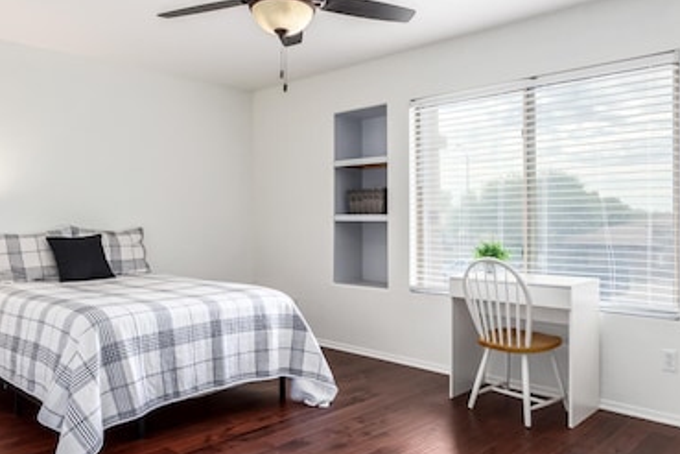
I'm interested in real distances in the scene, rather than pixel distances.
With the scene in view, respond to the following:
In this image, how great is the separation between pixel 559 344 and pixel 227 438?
192 centimetres

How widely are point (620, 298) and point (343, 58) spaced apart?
2766 mm

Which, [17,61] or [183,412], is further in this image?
[17,61]

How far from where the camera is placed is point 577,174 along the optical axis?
388 centimetres

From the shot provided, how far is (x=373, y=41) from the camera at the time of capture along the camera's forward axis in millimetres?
4447

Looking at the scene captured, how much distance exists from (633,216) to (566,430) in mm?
1339

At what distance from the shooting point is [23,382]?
3.29m

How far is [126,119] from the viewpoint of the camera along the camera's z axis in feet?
16.7

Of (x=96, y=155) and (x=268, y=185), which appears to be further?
(x=268, y=185)

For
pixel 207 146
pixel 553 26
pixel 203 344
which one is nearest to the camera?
pixel 203 344

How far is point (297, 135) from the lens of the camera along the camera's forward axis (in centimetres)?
565

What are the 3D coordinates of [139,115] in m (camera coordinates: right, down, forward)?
(-1.78, -0.99, 5.18)

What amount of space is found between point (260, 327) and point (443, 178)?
1.95m

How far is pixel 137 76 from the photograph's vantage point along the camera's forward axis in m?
5.15

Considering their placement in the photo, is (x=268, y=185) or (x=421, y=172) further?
(x=268, y=185)

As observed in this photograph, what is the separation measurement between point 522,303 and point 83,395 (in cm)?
245

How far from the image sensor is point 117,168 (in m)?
5.04

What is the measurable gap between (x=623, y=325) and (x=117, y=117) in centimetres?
417

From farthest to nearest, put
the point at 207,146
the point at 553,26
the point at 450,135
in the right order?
the point at 207,146
the point at 450,135
the point at 553,26

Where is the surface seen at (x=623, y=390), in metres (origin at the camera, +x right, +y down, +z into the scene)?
(1.69, 0.97, 3.62)

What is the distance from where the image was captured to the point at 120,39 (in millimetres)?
4344

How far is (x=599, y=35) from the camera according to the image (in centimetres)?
370

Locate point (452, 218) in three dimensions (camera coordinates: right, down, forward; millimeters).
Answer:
(863, -69, 4606)
